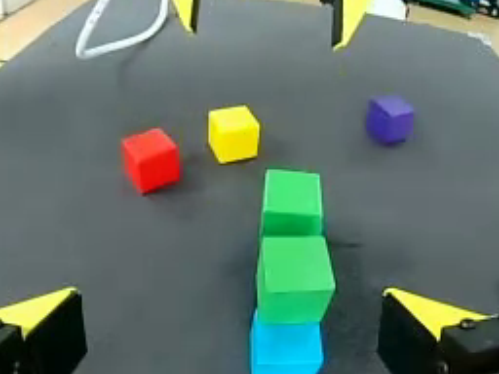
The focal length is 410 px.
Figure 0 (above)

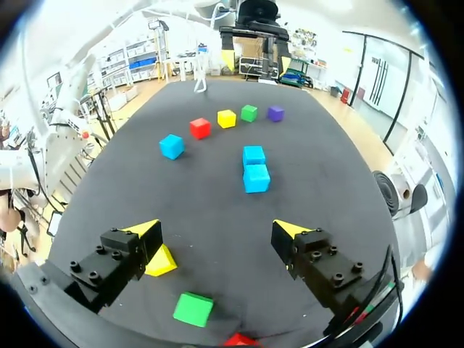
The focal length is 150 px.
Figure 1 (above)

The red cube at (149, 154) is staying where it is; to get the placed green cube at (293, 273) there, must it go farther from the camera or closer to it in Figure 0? Farther.
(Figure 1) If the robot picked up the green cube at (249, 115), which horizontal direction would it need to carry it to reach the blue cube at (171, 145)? Left.
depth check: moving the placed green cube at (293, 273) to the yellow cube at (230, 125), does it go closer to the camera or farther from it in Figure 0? Farther.
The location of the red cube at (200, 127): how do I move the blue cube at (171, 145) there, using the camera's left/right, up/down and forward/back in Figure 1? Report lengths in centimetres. Right 4.3 centimetres / up 4.2 centimetres / forward 4.4 centimetres.
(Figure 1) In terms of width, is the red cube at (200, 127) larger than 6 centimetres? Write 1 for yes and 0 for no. 0
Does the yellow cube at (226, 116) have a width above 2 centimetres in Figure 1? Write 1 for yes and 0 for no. 1
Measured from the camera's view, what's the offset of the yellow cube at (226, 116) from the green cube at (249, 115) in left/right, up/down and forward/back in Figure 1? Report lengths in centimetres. Left 5.5 centimetres / down 1.4 centimetres / back 3.0 centimetres.
